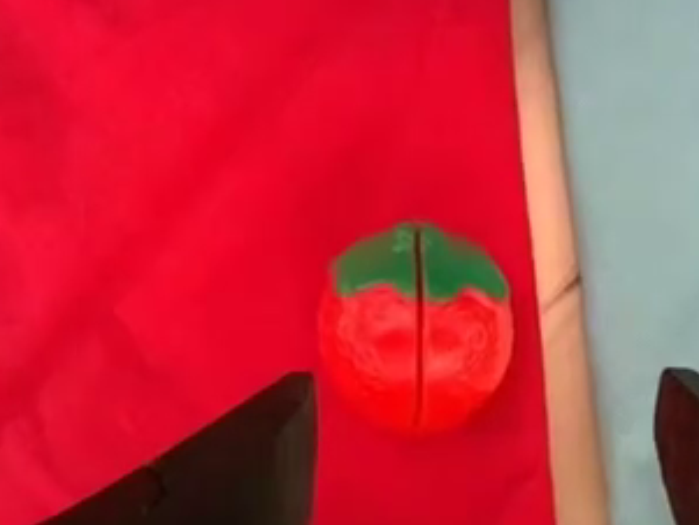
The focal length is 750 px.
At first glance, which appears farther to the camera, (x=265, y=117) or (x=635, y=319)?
(x=265, y=117)

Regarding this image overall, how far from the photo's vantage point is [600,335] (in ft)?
0.586

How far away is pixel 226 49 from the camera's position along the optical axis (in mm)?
205

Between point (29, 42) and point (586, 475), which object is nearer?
point (586, 475)

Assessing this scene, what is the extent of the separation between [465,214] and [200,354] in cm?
7.6

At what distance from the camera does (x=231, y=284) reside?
7.72 inches

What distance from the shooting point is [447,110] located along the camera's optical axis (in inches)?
7.52

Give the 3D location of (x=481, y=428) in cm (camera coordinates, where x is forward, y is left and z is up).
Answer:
(17.9, -3.2, -4.0)

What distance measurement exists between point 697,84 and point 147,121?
0.143m

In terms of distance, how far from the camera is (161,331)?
198 mm

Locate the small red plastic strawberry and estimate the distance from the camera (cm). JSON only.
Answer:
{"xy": [416, 328], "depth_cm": 15.2}

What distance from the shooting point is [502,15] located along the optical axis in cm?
19.1

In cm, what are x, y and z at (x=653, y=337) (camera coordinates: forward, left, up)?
(17.7, -7.4, -1.8)

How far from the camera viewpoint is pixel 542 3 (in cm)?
19.5

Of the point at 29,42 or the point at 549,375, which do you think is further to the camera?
the point at 29,42

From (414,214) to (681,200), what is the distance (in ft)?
0.216

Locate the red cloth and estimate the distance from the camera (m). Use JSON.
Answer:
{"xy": [68, 103], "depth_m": 0.211}

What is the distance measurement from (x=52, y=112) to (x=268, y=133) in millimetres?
61

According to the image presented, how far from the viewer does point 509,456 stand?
0.177 meters
